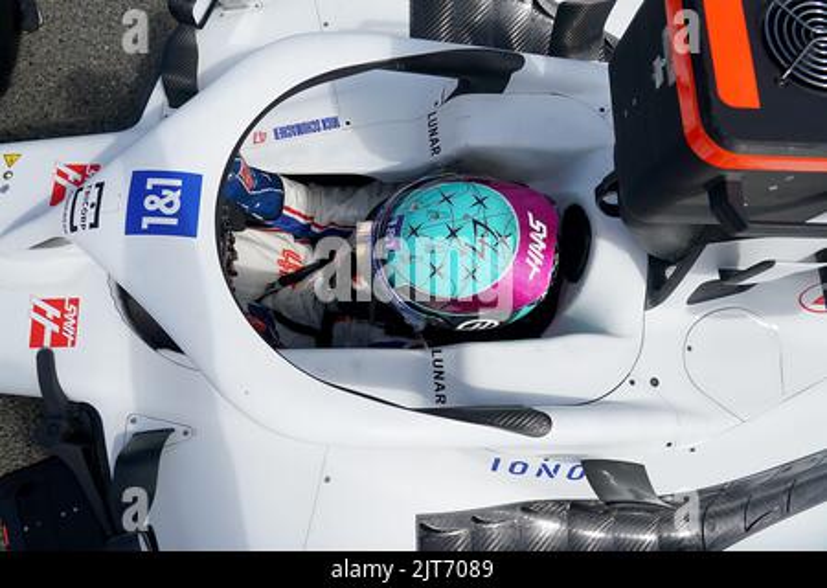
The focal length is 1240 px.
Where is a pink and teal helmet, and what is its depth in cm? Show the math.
Pixel: (465, 252)
Edge pixels: (373, 258), (555, 247)
Size in the image = √((555 − 373)² + (258 − 247)²) = 182 px
Real size ≈ 30.3 cm
Depth = focal length × real size ÷ size in the image = 1240 × 30.3 ÷ 182 = 206.4 cm
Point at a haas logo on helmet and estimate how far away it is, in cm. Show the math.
Pixel: (537, 245)
Edge pixels: (533, 278), (539, 219)
Size in the image = √((539 − 533)² + (278 − 219)²) = 59 px
Real size ≈ 9.8 cm
Depth = focal length × real size ÷ size in the image = 1240 × 9.8 ÷ 59 = 206.0 cm
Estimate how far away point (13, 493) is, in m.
2.395
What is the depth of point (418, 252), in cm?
204.2
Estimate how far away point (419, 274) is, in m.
2.042
